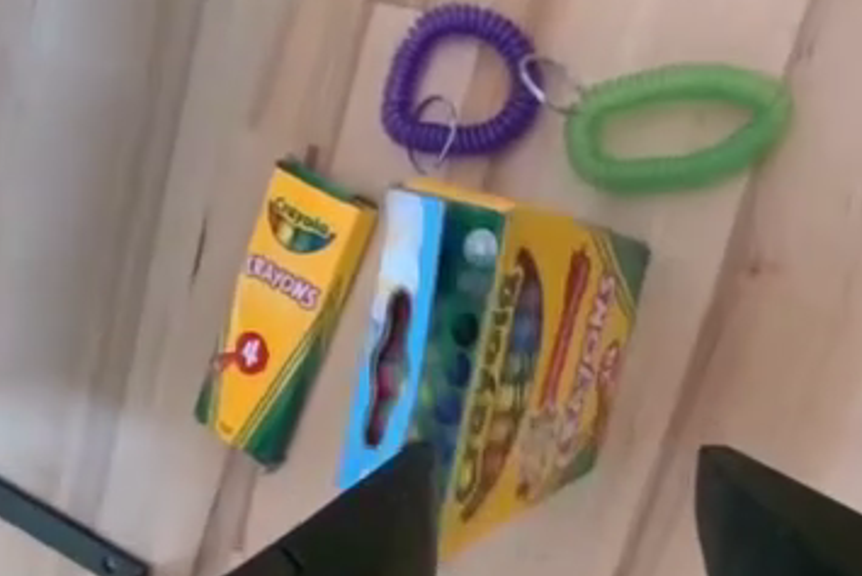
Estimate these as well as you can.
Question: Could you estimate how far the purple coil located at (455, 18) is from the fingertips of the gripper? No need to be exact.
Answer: 18cm

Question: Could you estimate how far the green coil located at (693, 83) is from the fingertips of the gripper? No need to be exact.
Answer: 15cm

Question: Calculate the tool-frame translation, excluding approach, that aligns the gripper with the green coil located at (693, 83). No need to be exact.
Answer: 4cm right, 5cm up

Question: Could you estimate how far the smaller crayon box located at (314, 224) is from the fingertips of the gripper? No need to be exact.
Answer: 18cm

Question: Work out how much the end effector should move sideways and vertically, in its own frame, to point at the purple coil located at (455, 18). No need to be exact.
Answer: 3cm left, 7cm up

